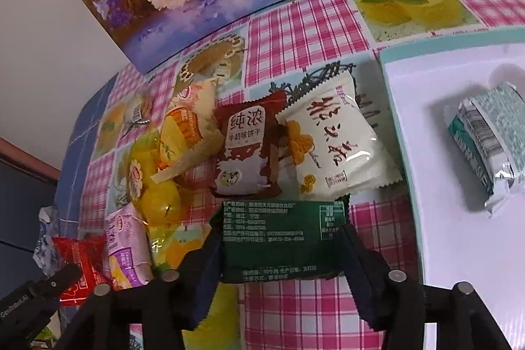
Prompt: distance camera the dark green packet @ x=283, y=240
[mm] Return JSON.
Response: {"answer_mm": 115}

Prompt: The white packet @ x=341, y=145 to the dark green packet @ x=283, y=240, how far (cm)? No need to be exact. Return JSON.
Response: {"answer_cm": 7}

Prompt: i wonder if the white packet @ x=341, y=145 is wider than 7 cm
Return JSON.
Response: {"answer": false}

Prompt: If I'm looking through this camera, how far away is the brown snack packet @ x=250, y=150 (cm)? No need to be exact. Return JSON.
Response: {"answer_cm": 17}

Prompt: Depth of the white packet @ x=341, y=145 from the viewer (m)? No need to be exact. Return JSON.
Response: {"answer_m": 0.14}

